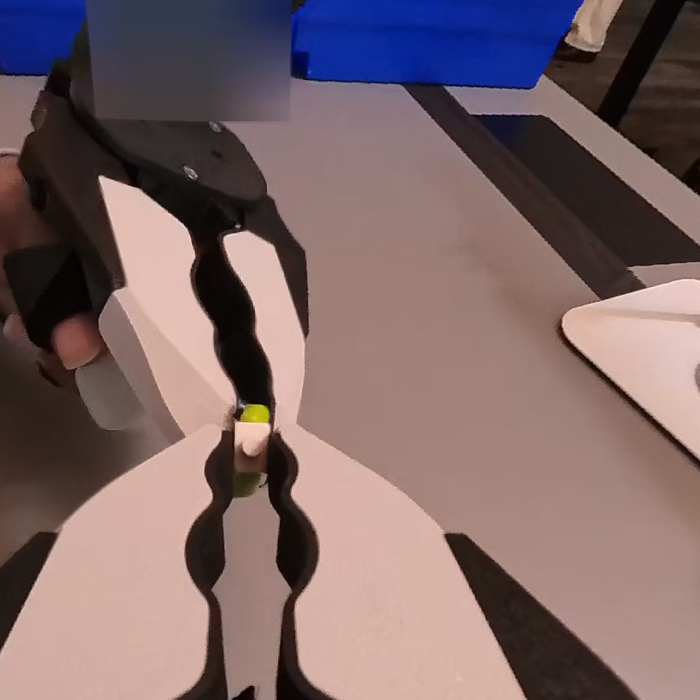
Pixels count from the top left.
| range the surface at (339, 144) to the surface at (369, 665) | 552mm. |
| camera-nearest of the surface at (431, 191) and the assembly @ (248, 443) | The assembly @ (248, 443). |
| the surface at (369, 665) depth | 69mm. |
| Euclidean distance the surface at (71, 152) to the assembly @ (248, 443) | 101mm. |
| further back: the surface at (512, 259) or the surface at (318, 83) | The surface at (318, 83). |
